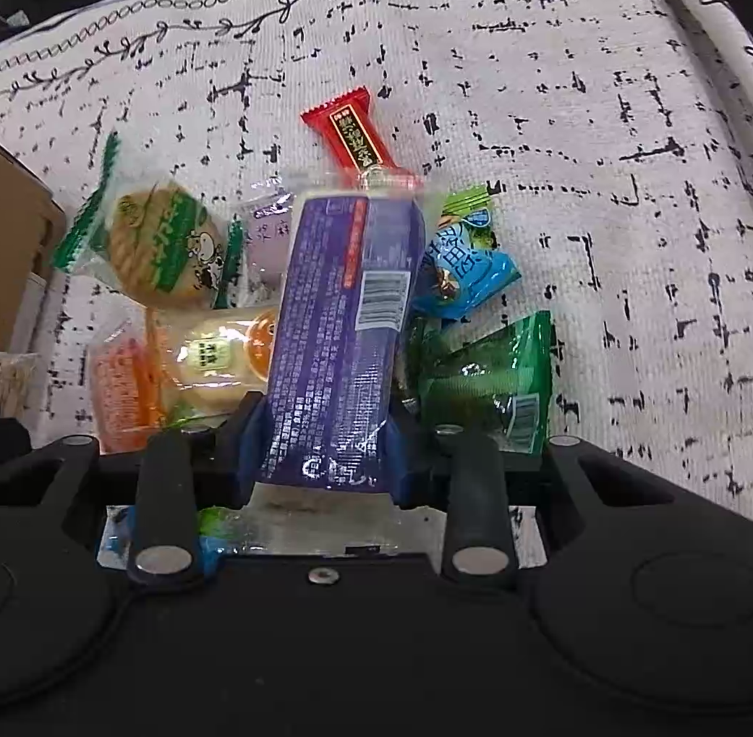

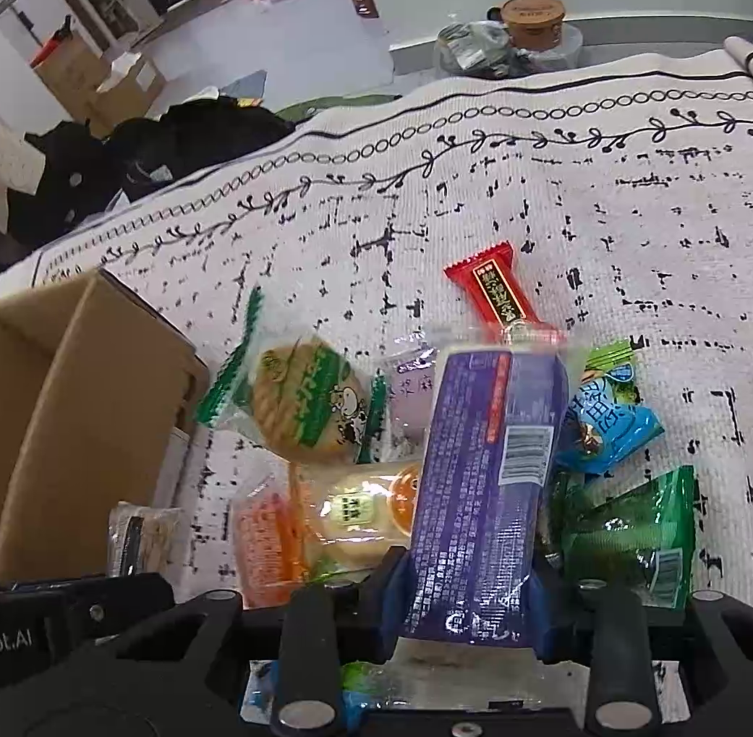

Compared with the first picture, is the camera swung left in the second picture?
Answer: Yes
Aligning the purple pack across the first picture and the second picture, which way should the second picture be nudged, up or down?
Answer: Up
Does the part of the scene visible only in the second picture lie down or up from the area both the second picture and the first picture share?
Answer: Up
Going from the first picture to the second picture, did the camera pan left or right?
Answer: Left
